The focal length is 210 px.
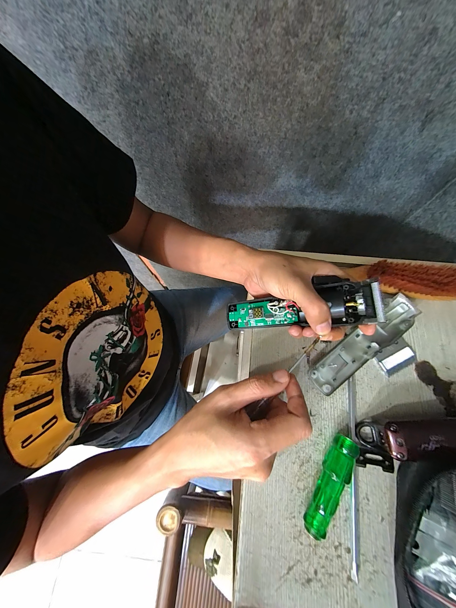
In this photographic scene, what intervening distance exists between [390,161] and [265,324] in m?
0.415

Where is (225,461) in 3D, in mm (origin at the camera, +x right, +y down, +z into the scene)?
(-2, 130, 170)

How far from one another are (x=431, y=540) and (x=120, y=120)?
2.168ft

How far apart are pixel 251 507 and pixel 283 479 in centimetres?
4.3

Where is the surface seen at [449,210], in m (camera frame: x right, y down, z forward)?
(0.386, -0.162, 0.360)

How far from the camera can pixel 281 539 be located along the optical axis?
0.676ft

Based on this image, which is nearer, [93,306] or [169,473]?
[169,473]

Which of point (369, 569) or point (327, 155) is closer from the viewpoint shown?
point (369, 569)

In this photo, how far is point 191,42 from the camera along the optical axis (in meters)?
0.260

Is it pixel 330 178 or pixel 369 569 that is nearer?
pixel 369 569

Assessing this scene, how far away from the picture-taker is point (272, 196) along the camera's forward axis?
1.568ft

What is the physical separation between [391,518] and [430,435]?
96 millimetres

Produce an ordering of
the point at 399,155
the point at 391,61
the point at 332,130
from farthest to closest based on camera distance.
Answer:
the point at 399,155 → the point at 332,130 → the point at 391,61

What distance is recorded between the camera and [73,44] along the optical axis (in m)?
0.267

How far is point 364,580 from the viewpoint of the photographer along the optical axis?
0.636 feet

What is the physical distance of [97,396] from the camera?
0.267m

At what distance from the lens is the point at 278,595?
0.630 ft

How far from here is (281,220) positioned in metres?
0.550

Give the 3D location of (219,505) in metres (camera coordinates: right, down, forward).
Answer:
(-0.023, 0.569, 0.583)

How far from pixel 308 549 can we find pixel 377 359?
208mm

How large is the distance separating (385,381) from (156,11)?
1.671 feet

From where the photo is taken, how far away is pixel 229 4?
0.750 feet

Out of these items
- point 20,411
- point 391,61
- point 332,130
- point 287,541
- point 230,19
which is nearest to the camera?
point 20,411
